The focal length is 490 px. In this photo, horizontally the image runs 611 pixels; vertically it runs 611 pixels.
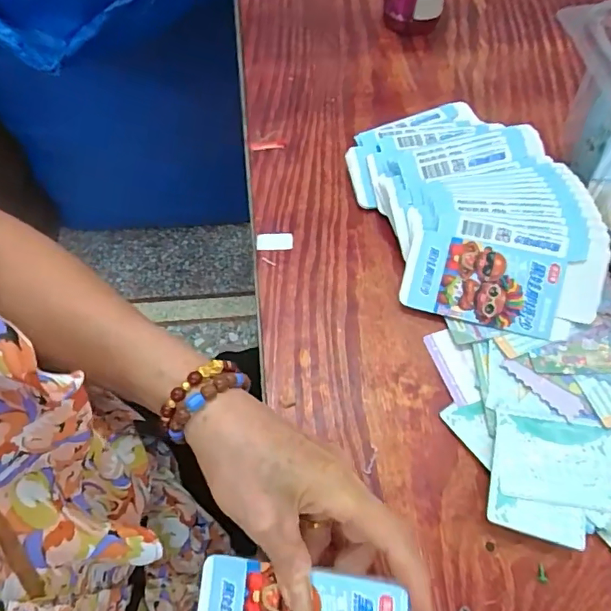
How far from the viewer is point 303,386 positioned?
0.385 m

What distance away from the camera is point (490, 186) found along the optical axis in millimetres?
423

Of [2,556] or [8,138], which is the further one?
[8,138]

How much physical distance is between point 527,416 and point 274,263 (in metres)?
0.238

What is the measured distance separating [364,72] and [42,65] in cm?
46.9

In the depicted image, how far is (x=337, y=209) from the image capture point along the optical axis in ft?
1.524

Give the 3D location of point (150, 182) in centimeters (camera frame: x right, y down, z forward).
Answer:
(-32.6, -25.9, 103.4)

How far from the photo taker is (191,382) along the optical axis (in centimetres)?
26.7

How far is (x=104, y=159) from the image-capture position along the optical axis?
1.001 metres

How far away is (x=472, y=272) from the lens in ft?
1.302

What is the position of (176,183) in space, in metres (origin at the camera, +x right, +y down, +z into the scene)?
(-0.272, -0.256, 1.031)

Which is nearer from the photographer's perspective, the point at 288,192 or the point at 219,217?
the point at 288,192

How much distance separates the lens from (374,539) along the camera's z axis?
24.1cm

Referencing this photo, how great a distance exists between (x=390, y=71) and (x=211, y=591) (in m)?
0.538

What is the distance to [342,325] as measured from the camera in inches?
16.08

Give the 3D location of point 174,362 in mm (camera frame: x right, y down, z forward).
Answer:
(-73, 32, 274)

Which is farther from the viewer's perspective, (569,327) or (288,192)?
(288,192)

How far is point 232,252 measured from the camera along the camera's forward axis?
1.219 meters

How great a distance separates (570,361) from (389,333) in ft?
0.452

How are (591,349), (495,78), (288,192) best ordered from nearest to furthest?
(591,349)
(288,192)
(495,78)

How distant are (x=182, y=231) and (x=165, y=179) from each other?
23.2 cm

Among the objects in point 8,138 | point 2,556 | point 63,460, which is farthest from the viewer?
point 8,138

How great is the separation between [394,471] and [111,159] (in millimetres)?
894
